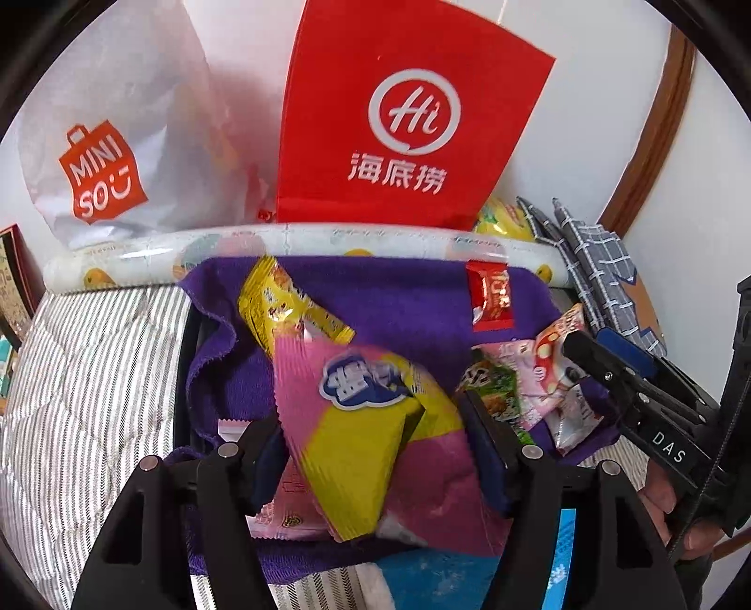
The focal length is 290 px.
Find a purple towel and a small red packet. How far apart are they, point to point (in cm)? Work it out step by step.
Purple towel: pixel (399, 301), depth ≈ 25.4 cm
Small red packet: pixel (491, 296), depth ≈ 26.1 cm
Gap across the image ≈ 8.9 cm
Depth gap = 26.1 - 25.4 = 0.7 cm
Straight-line distance = √(gap across the image² + depth gap²) = √(8.9² + 0.7²) = 8.9 cm
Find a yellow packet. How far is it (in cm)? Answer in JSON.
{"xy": [277, 305], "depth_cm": 16.2}
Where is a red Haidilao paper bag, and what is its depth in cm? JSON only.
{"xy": [404, 118], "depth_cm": 20.7}
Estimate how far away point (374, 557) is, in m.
0.097
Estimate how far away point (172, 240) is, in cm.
18.4
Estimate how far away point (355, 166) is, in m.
0.238
